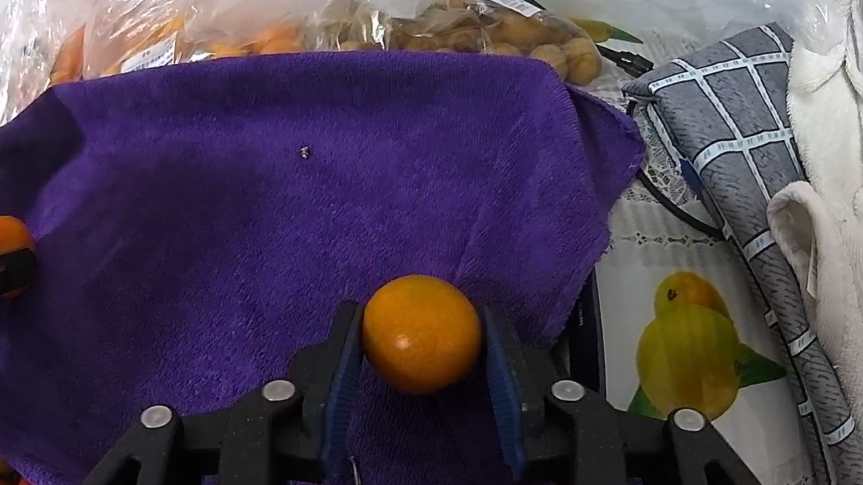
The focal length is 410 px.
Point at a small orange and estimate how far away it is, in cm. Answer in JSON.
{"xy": [420, 327], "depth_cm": 10.1}
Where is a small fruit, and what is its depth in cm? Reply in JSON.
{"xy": [683, 288], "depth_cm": 14.2}
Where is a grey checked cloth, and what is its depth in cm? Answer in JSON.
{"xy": [716, 104], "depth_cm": 14.9}
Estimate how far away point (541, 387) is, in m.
0.078
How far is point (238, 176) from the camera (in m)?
0.179
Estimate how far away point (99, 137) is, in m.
0.204
